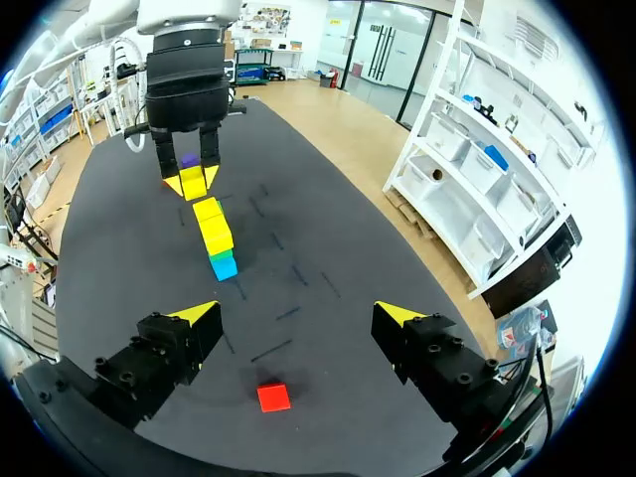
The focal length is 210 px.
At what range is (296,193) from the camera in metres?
0.397

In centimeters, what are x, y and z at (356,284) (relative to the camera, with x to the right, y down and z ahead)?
(7.7, 7.9, 30.2)

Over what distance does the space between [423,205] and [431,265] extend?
0.447 metres

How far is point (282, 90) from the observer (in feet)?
9.095

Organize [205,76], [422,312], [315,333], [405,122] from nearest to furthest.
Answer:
[205,76], [315,333], [422,312], [405,122]

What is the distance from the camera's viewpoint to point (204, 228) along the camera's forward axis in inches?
8.42

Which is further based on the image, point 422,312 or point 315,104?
point 315,104

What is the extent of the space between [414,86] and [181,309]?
136.67 inches

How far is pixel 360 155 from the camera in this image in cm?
191.5

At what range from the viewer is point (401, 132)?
2573 millimetres

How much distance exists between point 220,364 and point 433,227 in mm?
1516

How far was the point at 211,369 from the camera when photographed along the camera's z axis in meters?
0.197

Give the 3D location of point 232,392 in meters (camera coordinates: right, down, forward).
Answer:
(-0.086, 0.191, 0.185)

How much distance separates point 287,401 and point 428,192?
1.545 m

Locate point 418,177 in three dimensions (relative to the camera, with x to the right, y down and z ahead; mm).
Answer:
(819, -391, 1316)

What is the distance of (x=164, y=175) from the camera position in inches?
7.70

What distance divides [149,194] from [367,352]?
0.477 metres

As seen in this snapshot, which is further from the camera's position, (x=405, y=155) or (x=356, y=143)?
(x=356, y=143)

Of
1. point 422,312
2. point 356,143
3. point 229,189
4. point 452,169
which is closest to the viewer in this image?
point 422,312

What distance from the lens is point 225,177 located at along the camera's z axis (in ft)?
1.300

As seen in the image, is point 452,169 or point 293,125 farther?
point 293,125

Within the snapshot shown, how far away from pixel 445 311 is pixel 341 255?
0.220 m

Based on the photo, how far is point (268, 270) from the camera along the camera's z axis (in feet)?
0.964
